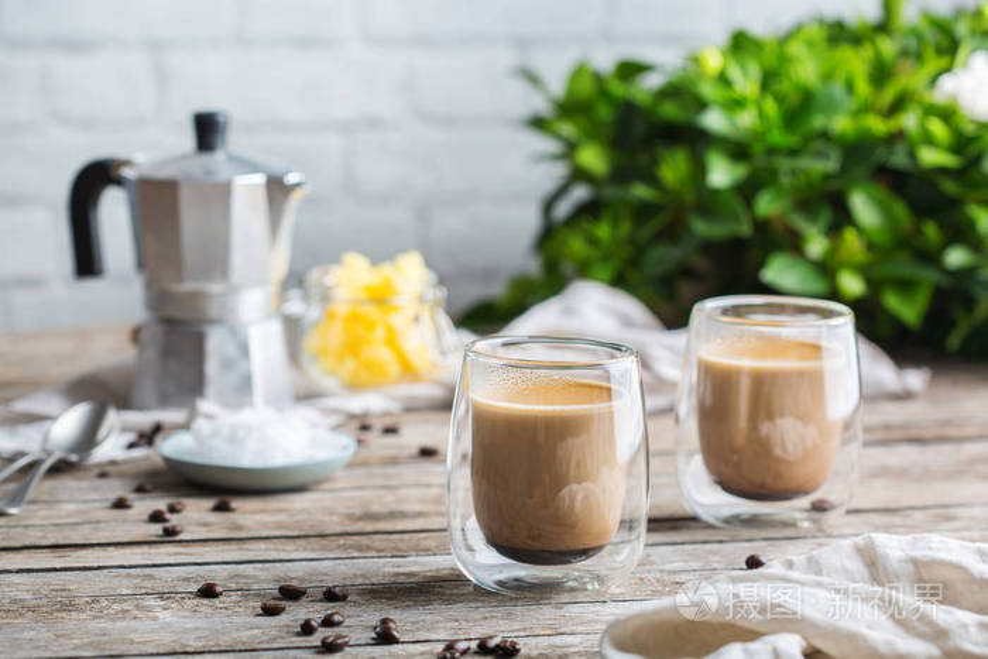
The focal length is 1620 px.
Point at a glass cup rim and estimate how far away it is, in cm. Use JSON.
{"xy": [549, 364], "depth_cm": 65.9}
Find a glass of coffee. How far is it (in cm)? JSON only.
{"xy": [548, 463], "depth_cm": 67.2}
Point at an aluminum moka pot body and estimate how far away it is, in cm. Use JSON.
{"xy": [202, 268], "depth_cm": 99.1}
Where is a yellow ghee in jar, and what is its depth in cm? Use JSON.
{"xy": [376, 322], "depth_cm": 103.5}
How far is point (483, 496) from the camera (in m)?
0.688
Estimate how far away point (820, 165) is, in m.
1.054
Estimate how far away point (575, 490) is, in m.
0.674
